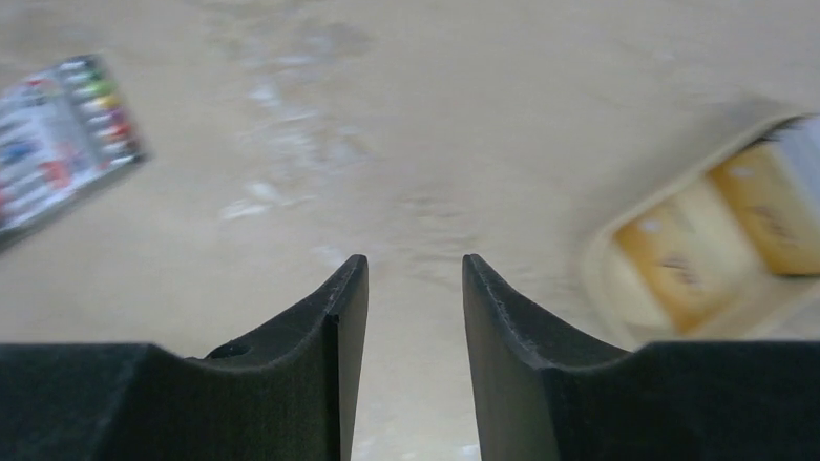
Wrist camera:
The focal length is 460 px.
In the pointing direction, the distance still to close between the jaws and the tan tray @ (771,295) is 0.07 metres.
With respect to the fingers, the tan tray is located on the right.
